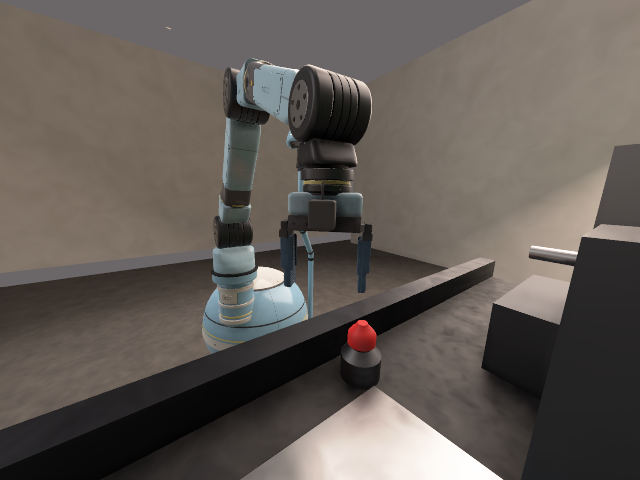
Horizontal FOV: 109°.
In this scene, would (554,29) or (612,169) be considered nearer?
(612,169)

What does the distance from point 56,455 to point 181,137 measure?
493.4 cm

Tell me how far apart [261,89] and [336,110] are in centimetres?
22.3

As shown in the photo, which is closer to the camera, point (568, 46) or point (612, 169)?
point (612, 169)

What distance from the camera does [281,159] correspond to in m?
5.268

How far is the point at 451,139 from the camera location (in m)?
3.491

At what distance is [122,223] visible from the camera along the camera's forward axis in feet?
12.545

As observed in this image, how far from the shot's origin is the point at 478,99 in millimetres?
3160

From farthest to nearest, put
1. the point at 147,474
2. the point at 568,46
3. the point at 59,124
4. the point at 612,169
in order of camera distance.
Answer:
the point at 59,124 → the point at 568,46 → the point at 612,169 → the point at 147,474

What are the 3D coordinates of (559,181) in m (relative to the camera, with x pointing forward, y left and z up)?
(2.613, -2.751, 0.672)

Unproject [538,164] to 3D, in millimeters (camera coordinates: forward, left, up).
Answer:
(2740, -2631, 909)

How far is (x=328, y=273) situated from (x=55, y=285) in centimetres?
341.5

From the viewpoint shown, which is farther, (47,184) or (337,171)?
(47,184)

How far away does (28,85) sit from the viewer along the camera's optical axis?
119.19 inches

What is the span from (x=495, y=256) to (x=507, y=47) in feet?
8.766

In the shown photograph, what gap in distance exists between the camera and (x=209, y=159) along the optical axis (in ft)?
14.476

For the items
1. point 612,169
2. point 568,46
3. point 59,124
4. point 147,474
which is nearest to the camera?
point 147,474

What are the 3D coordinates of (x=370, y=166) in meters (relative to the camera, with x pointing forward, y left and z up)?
(4.825, -1.071, 1.559)

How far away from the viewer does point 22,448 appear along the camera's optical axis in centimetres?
20.2

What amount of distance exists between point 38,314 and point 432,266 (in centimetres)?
482.1

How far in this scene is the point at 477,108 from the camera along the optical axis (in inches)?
125.20

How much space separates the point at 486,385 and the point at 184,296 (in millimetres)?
2860

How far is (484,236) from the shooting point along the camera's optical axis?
3270mm
